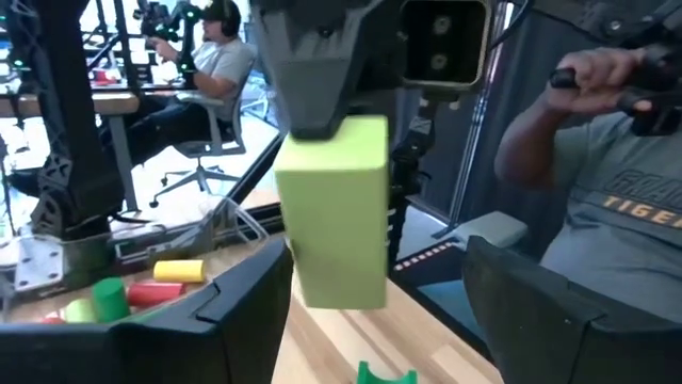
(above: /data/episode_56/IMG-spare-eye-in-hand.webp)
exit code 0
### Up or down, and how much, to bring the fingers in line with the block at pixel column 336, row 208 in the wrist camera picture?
0.019 m up

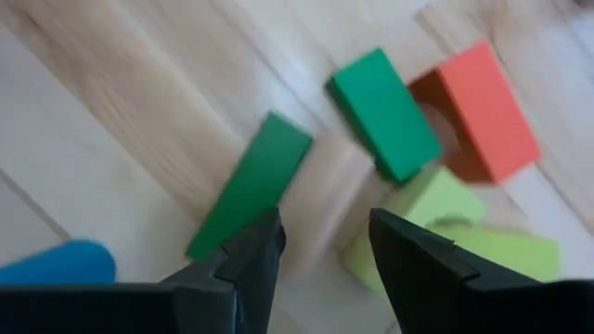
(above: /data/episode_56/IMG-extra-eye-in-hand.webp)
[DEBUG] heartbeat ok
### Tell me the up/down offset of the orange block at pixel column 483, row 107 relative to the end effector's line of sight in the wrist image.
0.034 m up

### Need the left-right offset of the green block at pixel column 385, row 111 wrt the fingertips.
0.028 m right

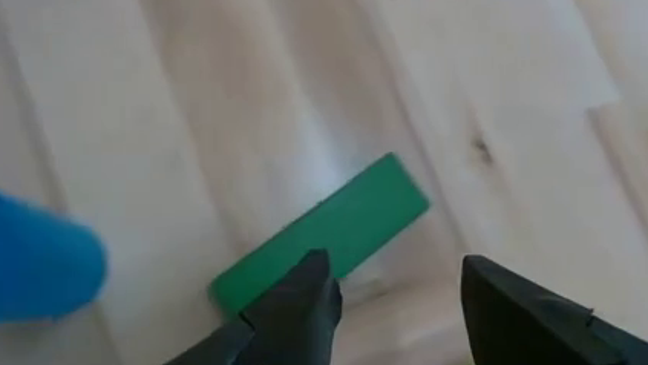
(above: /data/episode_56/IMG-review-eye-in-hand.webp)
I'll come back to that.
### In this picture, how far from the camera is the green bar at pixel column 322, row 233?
0.162 m

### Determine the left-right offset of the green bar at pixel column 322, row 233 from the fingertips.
0.022 m left

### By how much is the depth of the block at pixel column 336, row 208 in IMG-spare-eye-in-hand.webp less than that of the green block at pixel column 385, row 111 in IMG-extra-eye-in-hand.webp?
0.045 m

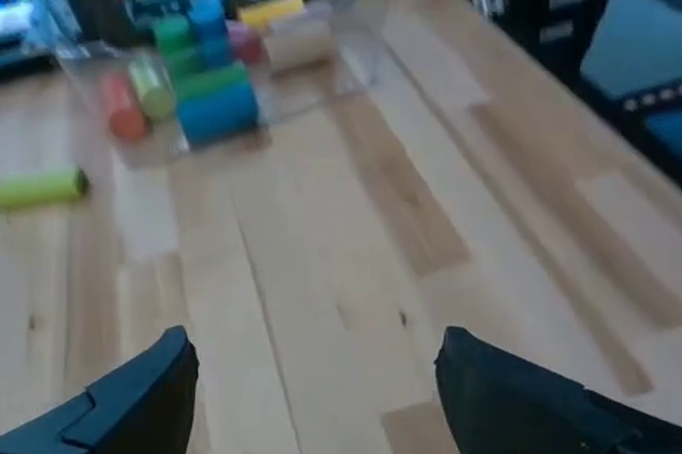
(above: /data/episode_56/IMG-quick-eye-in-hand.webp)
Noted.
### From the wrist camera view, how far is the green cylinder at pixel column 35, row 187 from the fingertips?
0.339 m

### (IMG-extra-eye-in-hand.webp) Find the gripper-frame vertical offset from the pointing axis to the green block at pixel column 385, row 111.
0.031 m up

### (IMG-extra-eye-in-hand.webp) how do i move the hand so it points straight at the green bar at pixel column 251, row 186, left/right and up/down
0.034 m left / 0.000 m up

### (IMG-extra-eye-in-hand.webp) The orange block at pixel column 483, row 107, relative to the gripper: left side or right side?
right

